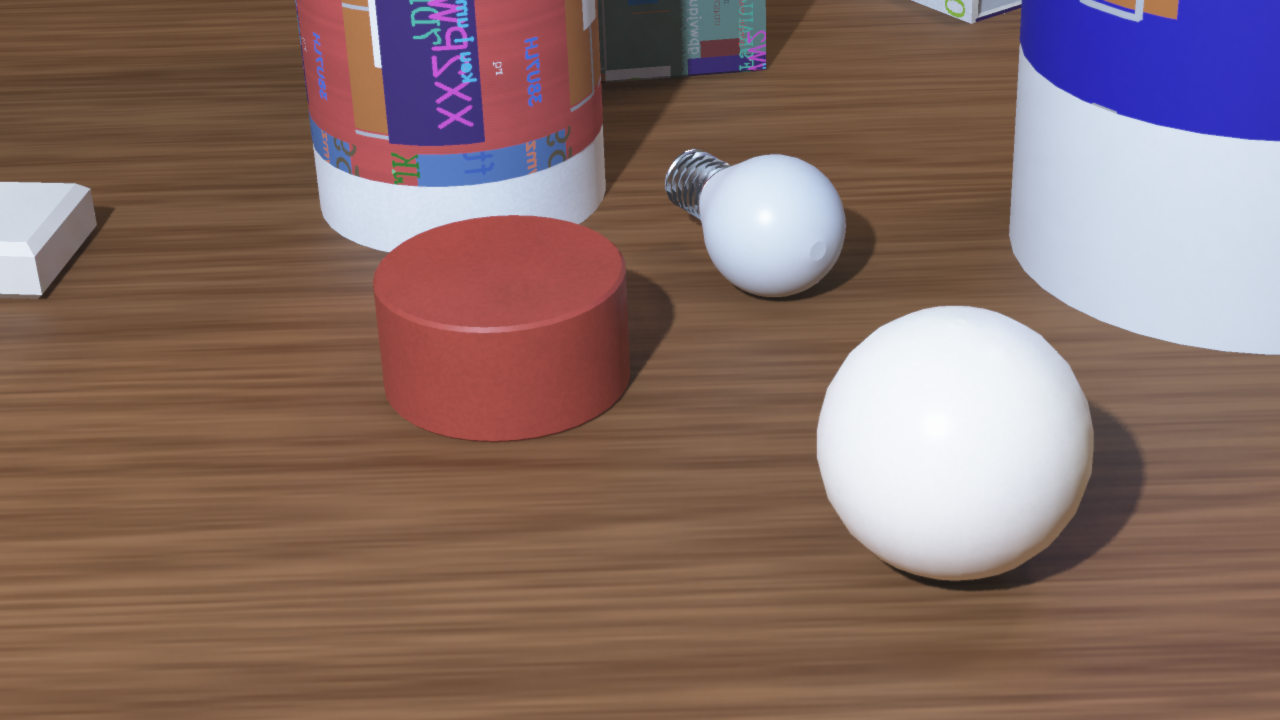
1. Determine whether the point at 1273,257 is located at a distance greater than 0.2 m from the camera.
Yes
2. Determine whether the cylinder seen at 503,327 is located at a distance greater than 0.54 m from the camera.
No
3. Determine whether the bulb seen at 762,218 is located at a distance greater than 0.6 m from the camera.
No
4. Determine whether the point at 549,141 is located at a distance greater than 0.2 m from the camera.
Yes
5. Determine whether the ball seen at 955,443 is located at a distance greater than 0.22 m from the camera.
Yes
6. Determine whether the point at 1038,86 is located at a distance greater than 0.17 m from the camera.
Yes
